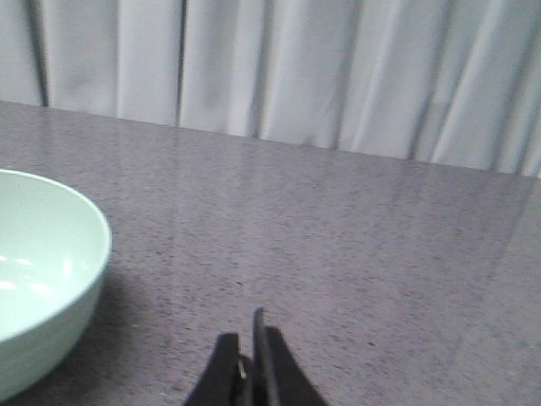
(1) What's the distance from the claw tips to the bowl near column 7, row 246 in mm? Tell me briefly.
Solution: Around 355 mm to the bowl.
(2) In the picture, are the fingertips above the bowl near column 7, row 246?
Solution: No.
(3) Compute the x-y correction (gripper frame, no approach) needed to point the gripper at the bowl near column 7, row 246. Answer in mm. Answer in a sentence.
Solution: It's 191 mm to the left and 89 mm down.
